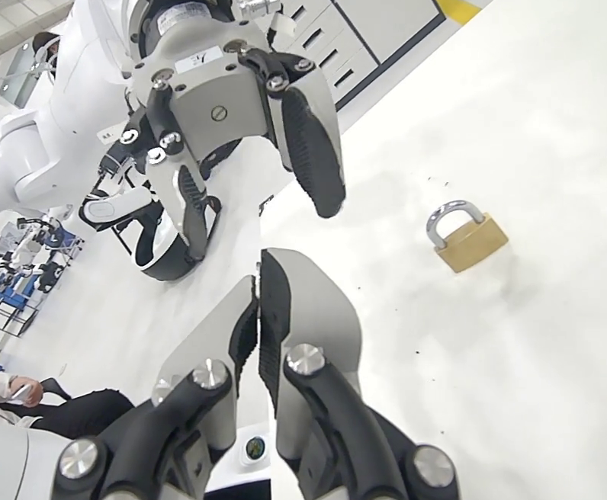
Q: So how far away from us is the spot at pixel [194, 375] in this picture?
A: About 0.080 m
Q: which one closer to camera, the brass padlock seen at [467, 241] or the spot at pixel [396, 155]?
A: The brass padlock seen at [467, 241]
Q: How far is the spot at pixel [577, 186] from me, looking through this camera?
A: About 0.282 m
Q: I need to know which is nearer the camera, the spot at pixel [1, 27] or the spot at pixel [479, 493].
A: The spot at pixel [479, 493]
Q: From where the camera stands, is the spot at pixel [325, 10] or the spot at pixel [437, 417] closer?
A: The spot at pixel [437, 417]
